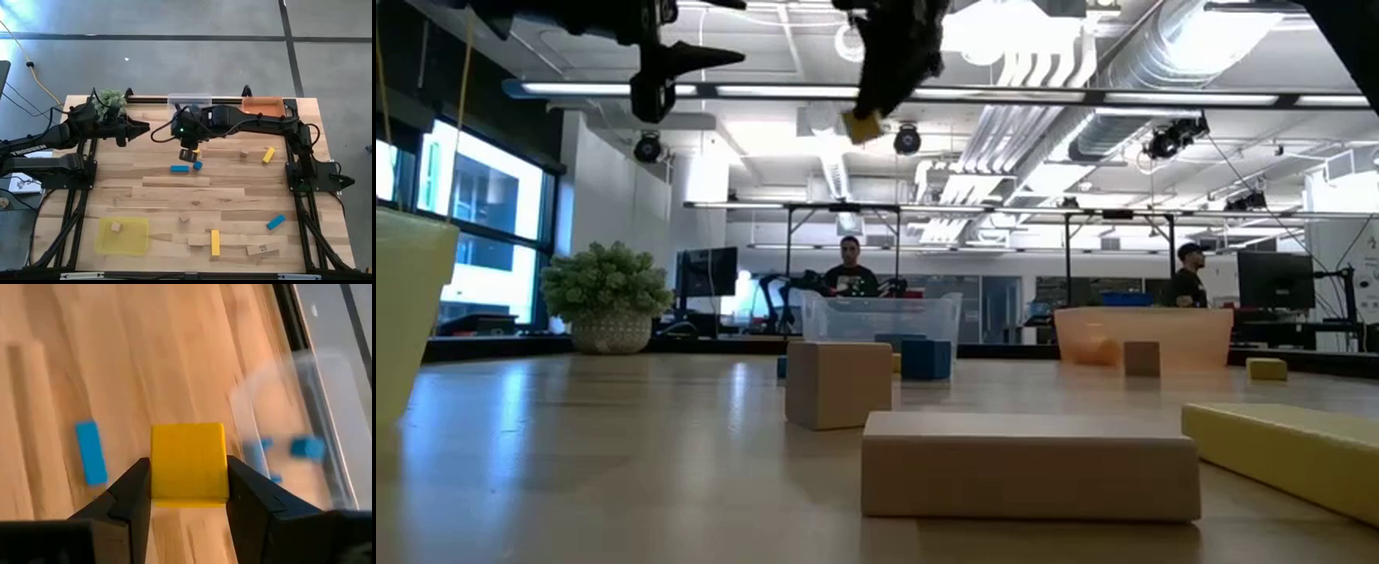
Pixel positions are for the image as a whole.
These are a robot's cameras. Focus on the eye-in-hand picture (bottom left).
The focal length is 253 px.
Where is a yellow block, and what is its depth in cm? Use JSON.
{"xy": [188, 463], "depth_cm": 9.5}
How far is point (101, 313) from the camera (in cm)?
34.1
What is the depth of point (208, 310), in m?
0.377
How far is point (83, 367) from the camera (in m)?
0.326
